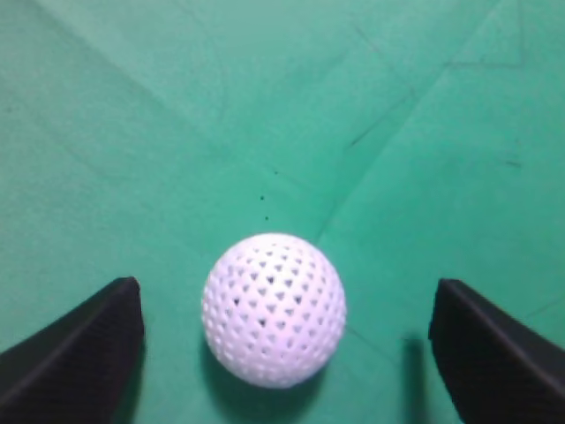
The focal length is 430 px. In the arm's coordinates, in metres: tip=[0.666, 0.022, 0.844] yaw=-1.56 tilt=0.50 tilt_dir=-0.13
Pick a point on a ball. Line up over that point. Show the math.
Ball: at (274, 310)
Where the gripper would land: (290, 311)
Gap right in the picture ≈ -0.005 m
Gap up in the picture ≈ 0.002 m
Picture right, in the arm's axes = (cos(yaw), sin(yaw)) = (cos(-1.56), sin(-1.56)) = (0.011, -1.000)
Picture up, in the arm's axes = (-sin(yaw), cos(yaw)) = (1.000, 0.011)
Move = gap right × picture right + gap up × picture up = -0.005 × (0.011, -1.000) + 0.002 × (1.000, 0.011) = (0.002, 0.005) m
Goal = tip + move = (0.666, 0.022) + (0.002, 0.005) = (0.668, 0.027) m
Length of the move = √(0.002² + 0.005²) = 0.005 m
Lined up before moving (within 0.02 m)? 0.005 < 0.02, so yes
